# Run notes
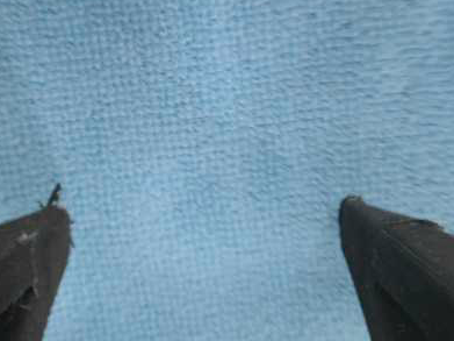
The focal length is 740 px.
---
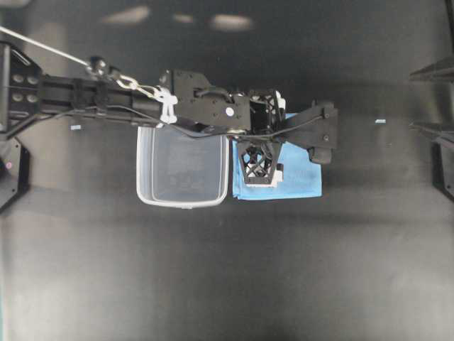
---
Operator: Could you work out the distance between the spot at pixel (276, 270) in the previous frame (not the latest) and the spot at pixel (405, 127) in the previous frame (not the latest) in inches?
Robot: That's roughly 1.8 inches.
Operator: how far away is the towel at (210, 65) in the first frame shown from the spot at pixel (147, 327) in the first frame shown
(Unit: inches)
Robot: Roughly 2.6 inches in a straight line.
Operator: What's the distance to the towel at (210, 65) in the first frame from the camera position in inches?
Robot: Roughly 6.7 inches from the viewpoint.
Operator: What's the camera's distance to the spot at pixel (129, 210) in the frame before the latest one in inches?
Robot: It's roughly 7.0 inches from the lens.
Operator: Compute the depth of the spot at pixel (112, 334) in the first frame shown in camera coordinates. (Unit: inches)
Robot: The camera is 7.3 inches from the spot at pixel (112, 334) in the first frame shown.
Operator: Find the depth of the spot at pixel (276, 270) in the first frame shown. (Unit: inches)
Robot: Roughly 7.1 inches.
